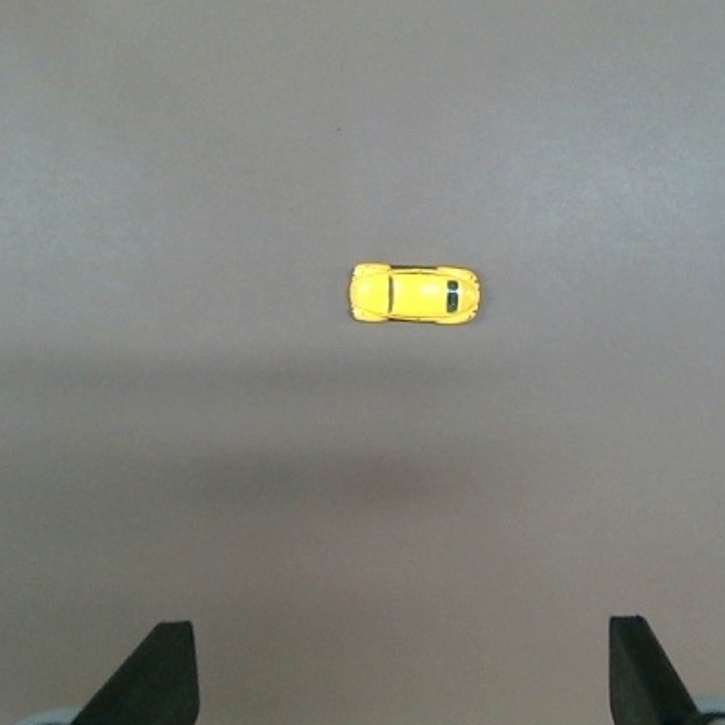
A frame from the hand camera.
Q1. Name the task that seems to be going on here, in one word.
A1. Grasping

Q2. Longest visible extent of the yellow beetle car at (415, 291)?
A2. about 10.5 centimeters

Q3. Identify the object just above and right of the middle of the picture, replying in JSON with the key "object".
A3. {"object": "yellow toy car"}

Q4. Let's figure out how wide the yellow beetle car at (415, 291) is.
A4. about 4.3 centimeters

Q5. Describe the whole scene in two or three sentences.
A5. A small yellow toy car, seen from above, sits on a plain greyish surface with soft shadows and faint reflections. Two dark gripper fingers reach in from the bottom left and bottom right corners. Nothing else is lying on the surface near the car.

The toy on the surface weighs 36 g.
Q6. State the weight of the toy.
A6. The toy weighs 36 g.

